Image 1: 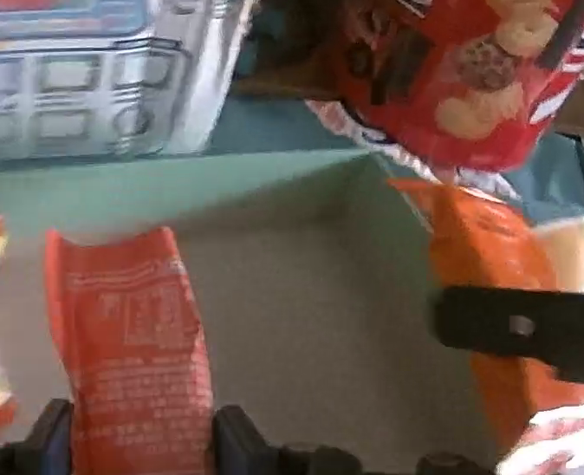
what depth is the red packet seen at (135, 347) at 14.7 cm
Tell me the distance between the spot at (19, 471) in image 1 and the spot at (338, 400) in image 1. 21.7 cm
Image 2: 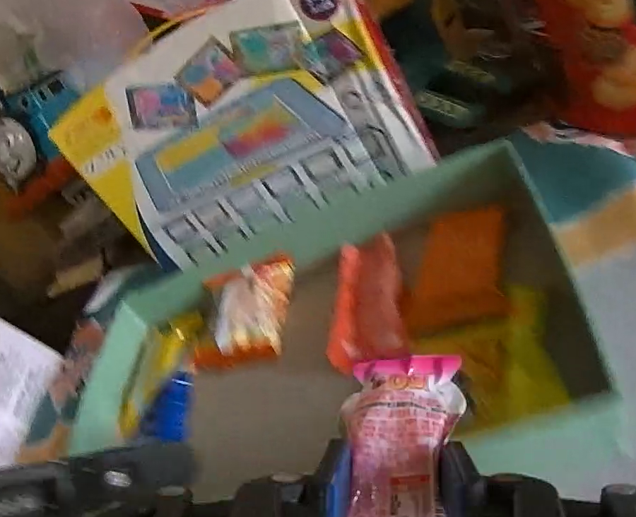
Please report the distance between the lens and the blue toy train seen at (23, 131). 62.0 cm
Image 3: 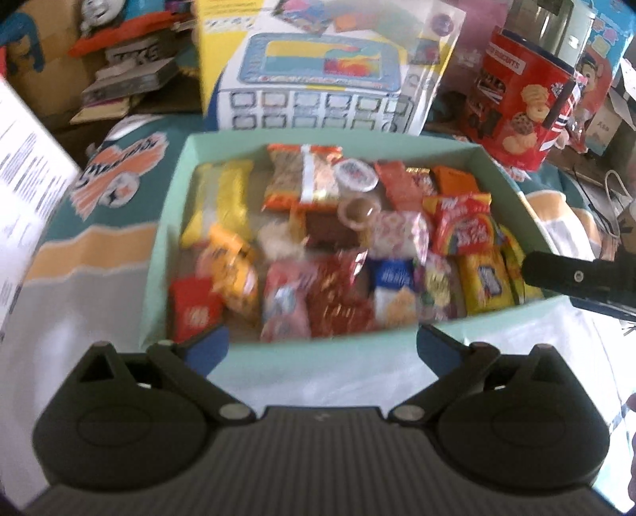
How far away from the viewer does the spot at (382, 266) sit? 25.2 cm
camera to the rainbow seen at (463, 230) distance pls 27.7 cm
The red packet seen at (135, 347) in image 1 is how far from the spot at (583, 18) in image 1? 35.4 cm
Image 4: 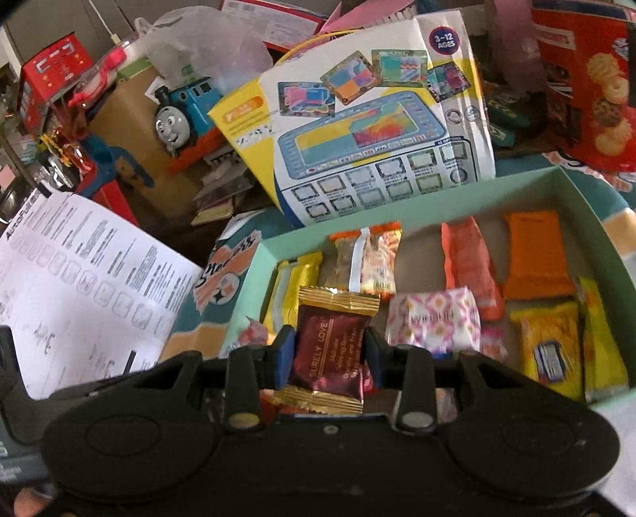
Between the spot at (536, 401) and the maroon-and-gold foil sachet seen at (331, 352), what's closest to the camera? the spot at (536, 401)
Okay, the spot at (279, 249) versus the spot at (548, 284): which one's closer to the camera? the spot at (548, 284)
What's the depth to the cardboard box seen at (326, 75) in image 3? 31.0 cm
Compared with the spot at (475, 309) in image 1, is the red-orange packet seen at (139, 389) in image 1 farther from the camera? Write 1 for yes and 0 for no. 0
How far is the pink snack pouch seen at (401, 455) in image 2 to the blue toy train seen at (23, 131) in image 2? 69.0 cm
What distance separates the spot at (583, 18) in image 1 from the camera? 36.5 cm
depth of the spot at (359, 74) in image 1 44.5 cm
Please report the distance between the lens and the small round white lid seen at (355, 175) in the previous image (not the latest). 30.4 cm
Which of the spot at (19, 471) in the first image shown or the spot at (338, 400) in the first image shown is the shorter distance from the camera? the spot at (19, 471) in the first image shown
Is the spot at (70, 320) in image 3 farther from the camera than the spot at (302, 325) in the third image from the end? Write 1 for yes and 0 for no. 0
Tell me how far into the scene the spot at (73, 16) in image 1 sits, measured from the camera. 27.5 cm
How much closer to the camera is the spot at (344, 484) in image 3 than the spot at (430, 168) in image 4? 29.5 cm
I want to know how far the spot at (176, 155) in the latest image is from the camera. 54.3 cm
